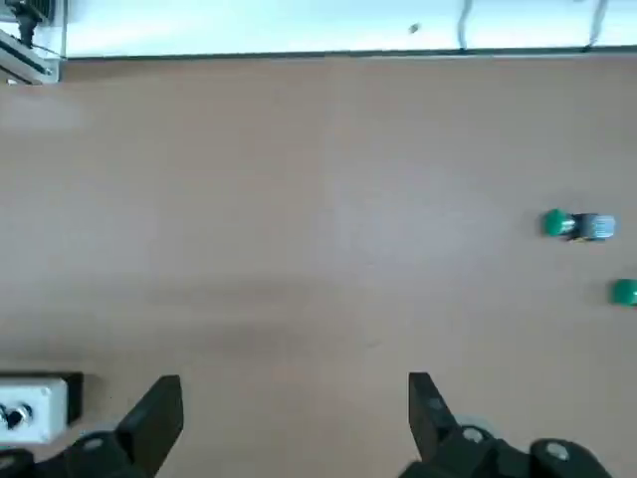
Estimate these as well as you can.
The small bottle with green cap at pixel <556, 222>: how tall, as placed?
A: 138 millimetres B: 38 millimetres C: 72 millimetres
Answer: B: 38 millimetres
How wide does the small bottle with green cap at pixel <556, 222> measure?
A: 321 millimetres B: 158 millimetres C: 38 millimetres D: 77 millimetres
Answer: C: 38 millimetres
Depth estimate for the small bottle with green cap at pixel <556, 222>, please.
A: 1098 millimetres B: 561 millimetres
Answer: B: 561 millimetres
